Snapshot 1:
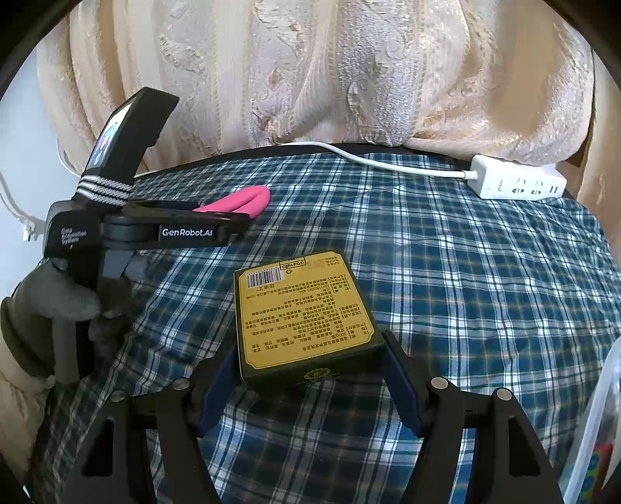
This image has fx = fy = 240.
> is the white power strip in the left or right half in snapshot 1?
right
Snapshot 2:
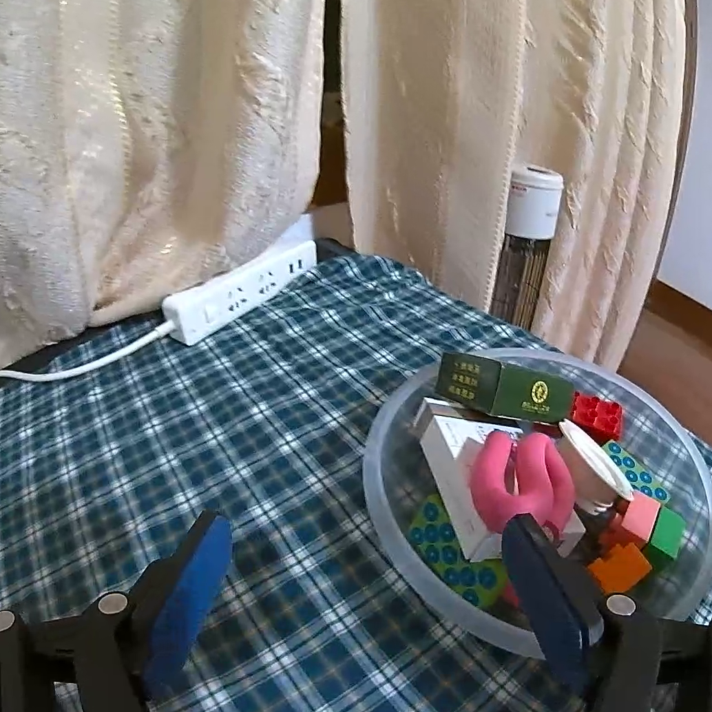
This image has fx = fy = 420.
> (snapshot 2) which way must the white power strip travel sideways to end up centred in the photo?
right
